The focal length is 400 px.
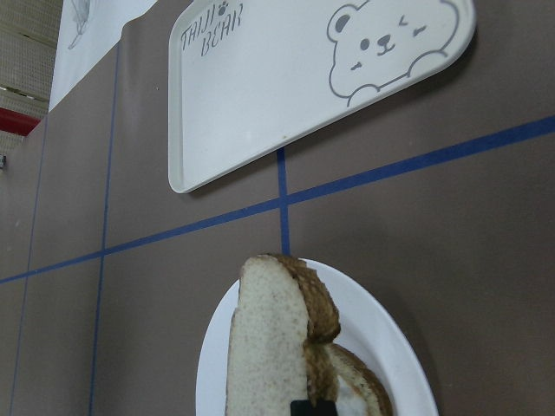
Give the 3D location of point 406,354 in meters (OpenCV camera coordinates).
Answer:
(0.077, 0.089, 0.239)

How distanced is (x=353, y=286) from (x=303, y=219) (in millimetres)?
102

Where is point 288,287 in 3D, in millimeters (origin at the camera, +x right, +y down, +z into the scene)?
(4, 33, 165)

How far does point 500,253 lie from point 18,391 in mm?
961

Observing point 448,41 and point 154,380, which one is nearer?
point 448,41

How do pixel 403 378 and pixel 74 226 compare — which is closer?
pixel 403 378

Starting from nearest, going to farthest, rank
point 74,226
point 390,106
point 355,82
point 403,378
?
point 403,378, point 390,106, point 355,82, point 74,226

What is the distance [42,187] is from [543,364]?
1014 mm

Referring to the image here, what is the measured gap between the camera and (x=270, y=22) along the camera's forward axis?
1.410 feet

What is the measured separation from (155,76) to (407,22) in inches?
16.53

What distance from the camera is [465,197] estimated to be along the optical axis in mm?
263

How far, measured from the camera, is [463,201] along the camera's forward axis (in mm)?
263

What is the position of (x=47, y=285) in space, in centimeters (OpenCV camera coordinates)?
(-46.7, 16.0, 80.9)

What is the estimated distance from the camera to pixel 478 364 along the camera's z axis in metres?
0.240

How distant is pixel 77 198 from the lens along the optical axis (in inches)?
30.14

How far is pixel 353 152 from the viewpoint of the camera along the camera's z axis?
0.331 meters

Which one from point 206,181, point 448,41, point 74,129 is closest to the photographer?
point 448,41

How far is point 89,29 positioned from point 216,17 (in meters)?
0.895

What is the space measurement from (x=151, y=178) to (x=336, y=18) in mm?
338

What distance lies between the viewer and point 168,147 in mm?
518

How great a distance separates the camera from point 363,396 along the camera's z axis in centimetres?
25.6

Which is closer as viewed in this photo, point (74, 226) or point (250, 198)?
point (250, 198)

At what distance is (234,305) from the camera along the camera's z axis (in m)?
0.355
